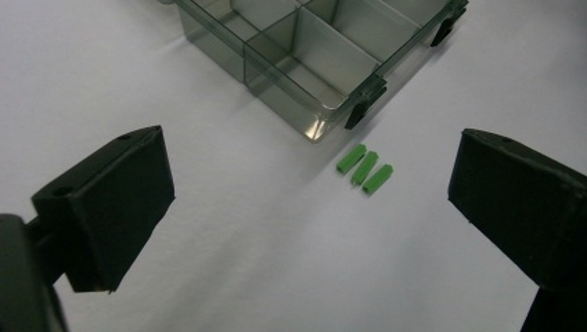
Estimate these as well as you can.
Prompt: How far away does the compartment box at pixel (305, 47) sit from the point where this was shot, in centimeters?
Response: 20.6

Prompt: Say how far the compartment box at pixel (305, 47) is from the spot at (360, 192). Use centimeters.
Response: 10.6

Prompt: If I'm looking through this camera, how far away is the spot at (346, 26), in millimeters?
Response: 231

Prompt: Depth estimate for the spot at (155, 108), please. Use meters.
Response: 0.187

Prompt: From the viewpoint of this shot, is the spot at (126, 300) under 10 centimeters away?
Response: no

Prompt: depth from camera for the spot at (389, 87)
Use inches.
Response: 8.8

